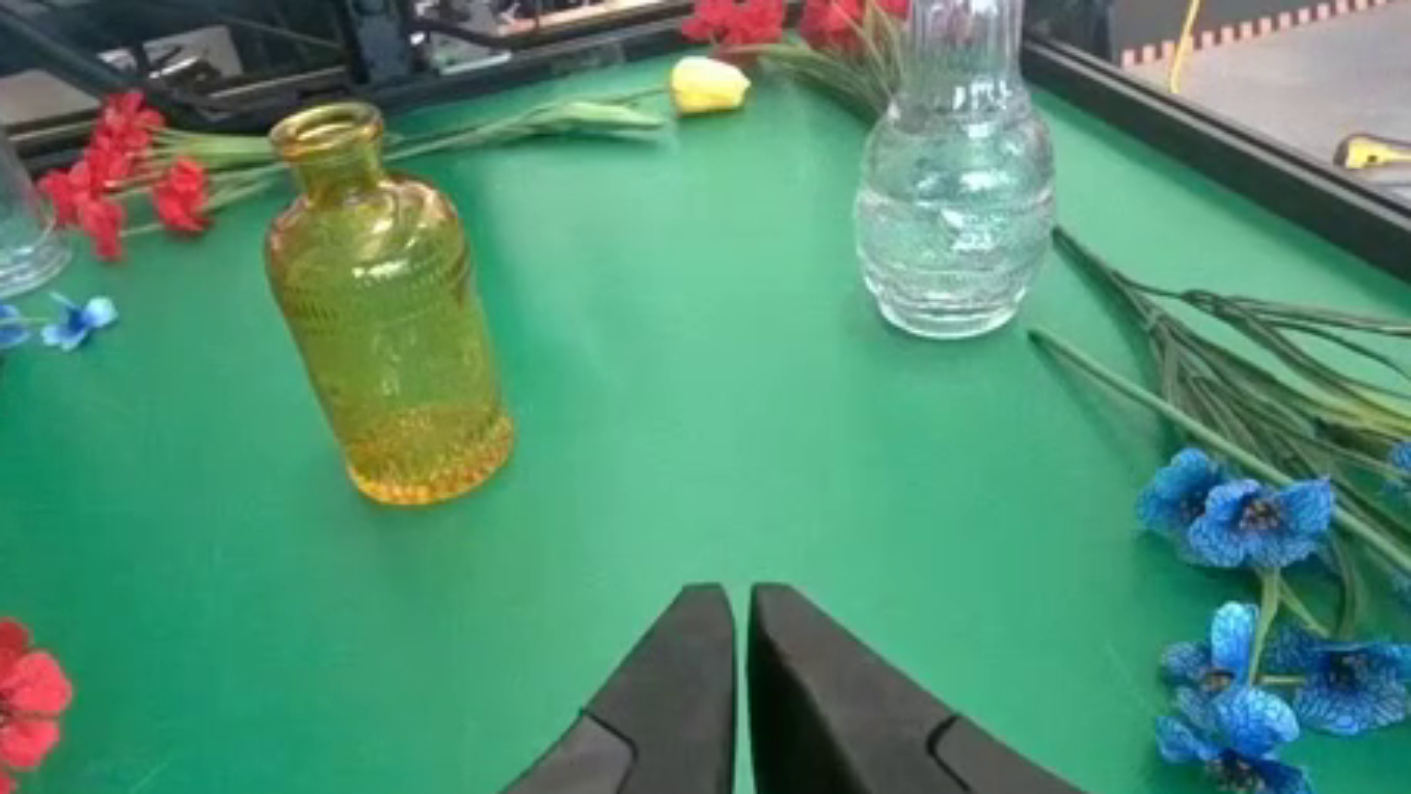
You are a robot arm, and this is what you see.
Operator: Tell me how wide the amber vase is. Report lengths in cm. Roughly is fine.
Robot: ~6 cm
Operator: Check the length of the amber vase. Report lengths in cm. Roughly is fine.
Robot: ~13 cm
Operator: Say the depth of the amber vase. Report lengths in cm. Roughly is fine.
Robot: ~30 cm
